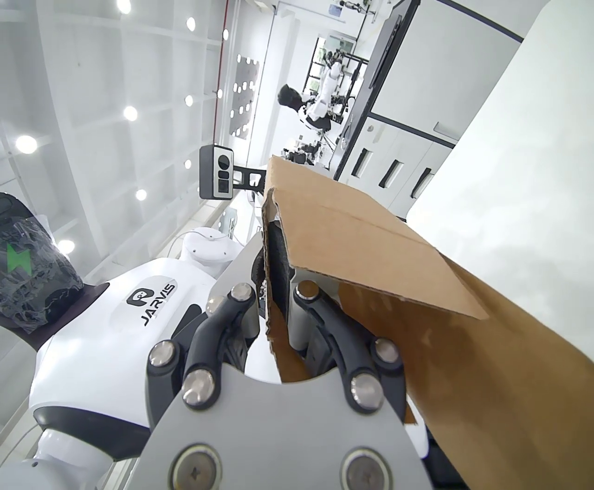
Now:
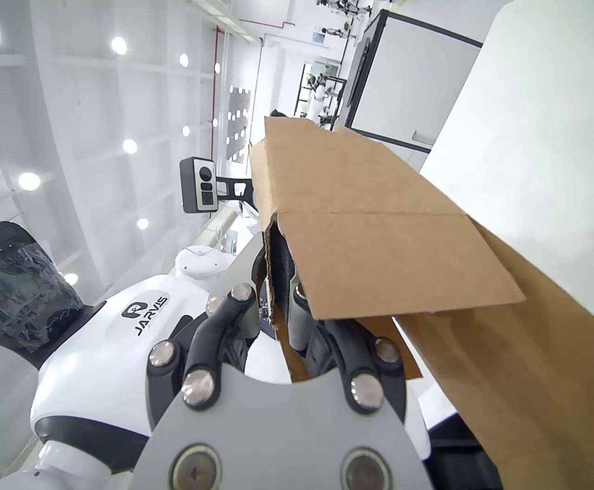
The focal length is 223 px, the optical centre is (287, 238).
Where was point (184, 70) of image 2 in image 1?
[190, 35]
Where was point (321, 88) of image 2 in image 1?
[337, 65]
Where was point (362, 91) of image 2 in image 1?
[387, 73]
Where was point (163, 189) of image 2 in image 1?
[163, 161]
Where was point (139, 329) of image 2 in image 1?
[145, 319]
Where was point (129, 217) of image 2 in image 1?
[127, 188]
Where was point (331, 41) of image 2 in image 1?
[348, 15]
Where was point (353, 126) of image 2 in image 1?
[373, 110]
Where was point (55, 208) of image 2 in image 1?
[53, 173]
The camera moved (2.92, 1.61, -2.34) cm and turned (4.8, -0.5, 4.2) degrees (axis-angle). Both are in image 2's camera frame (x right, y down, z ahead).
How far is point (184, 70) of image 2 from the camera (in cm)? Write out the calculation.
Match in image 1: (190, 35)
Lens distortion: too large to triangulate
Depth by eye ≈ 470.4 cm
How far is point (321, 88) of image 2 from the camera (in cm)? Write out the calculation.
Match in image 1: (337, 65)
Lens distortion: too large to triangulate
Depth by eye ≈ 184.7 cm
